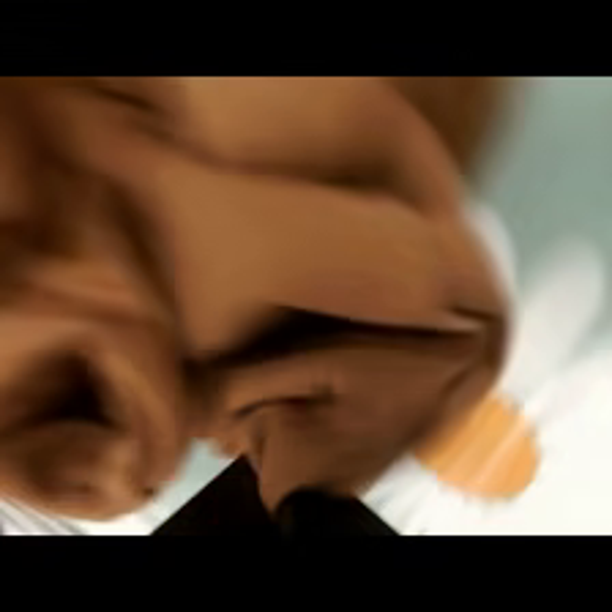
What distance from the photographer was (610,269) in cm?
13.7

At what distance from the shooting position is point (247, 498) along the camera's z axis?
0.499 feet
